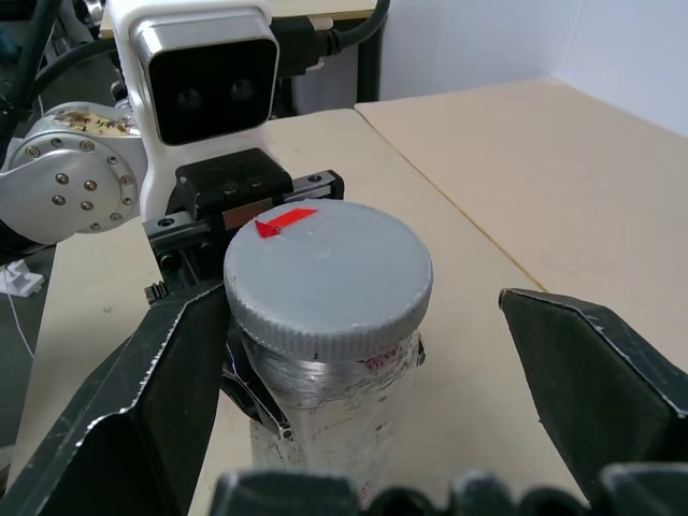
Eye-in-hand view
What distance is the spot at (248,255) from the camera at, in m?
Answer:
~0.097 m
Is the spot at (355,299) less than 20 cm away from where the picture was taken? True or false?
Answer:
True
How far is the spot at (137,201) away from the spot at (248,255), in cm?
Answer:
~14.6 cm
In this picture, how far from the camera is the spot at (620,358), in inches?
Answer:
~2.6 in
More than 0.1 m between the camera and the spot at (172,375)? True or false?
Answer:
False
